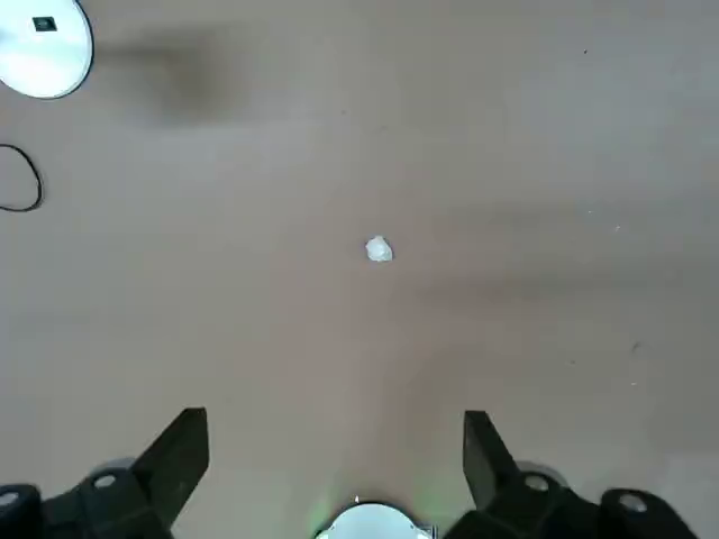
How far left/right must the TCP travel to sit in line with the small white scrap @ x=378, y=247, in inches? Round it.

Right by 1in

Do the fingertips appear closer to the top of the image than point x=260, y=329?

No

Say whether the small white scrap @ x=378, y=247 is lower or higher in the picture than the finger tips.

Higher

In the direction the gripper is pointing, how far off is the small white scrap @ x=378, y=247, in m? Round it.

About 0.43m

